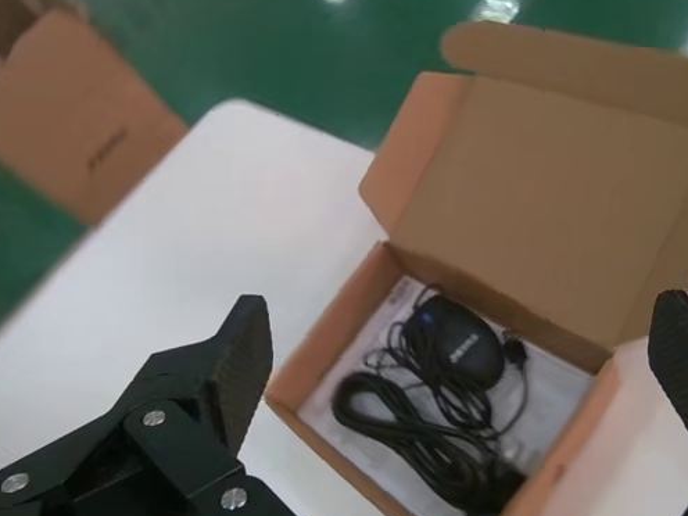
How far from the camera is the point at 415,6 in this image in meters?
1.957

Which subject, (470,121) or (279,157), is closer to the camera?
(470,121)

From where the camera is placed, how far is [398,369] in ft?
1.739

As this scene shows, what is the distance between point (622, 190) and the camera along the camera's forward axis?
42.8 cm

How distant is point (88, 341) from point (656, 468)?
0.639 meters

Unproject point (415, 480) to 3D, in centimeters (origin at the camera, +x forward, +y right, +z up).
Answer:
(47.4, 5.8, -17.8)

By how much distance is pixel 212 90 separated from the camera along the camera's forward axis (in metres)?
2.245

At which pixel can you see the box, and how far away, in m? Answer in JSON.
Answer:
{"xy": [558, 201], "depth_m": 0.453}

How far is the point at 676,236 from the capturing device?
392 mm

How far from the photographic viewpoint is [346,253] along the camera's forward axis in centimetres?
63.5

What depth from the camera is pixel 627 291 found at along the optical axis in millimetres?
396

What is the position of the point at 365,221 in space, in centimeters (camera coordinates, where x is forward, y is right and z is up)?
(64.4, 2.5, 3.8)

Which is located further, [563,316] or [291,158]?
[291,158]

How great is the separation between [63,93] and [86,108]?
0.045 meters

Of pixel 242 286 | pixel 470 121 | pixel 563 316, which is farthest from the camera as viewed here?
pixel 242 286

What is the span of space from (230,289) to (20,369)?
31.3 centimetres

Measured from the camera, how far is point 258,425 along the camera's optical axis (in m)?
0.576

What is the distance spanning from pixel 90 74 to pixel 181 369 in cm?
114.9
